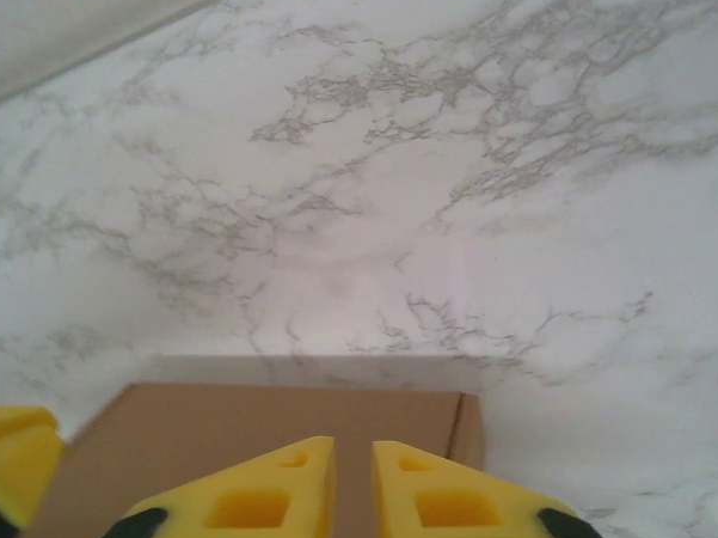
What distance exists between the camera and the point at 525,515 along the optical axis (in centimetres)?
6.2

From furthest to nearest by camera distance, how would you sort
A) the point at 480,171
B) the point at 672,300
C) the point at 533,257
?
1. the point at 480,171
2. the point at 533,257
3. the point at 672,300

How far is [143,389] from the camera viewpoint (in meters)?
0.382

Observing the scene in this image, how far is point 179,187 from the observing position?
455mm

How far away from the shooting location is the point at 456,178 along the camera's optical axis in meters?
0.336

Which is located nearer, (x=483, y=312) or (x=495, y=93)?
(x=483, y=312)

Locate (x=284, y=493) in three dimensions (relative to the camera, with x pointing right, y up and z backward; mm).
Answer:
(-11, -33, -68)

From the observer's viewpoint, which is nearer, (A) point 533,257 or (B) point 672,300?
(B) point 672,300

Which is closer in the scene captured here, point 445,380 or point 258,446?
point 258,446

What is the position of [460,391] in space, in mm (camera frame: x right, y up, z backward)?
(66, -80, -305)

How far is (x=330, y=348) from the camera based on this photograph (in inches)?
13.79

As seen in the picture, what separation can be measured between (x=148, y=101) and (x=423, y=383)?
16.40 inches

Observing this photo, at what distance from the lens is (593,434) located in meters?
0.268

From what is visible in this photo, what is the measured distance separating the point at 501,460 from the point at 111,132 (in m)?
0.509

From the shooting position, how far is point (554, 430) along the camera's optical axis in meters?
0.277

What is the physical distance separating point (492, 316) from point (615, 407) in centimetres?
8.6

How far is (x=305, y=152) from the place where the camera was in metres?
0.398

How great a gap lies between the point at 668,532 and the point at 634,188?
0.192m

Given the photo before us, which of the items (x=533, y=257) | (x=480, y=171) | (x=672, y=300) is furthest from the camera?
(x=480, y=171)

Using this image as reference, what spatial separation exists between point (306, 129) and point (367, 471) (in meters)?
0.282

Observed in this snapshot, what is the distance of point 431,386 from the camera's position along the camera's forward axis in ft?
1.027

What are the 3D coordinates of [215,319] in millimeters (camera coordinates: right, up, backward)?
(-124, -44, -403)

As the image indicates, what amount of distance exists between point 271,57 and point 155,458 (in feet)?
1.152
